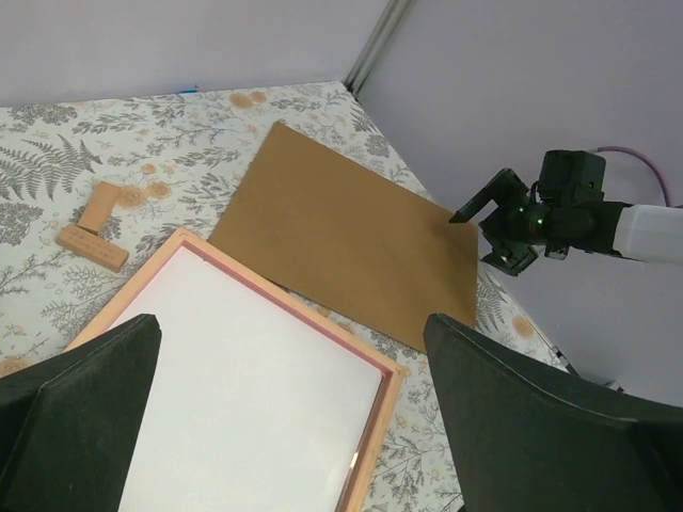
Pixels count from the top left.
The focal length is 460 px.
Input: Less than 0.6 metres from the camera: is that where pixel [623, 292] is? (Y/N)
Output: N
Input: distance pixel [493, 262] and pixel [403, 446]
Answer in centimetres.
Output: approx 34.2 centimetres
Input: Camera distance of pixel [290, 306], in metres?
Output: About 0.573 metres from the camera.
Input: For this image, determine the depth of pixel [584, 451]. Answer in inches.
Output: The depth is 2.8 inches.
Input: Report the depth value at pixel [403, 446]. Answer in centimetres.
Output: I'd estimate 54.7 centimetres.
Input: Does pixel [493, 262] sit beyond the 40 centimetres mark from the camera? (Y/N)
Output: Y
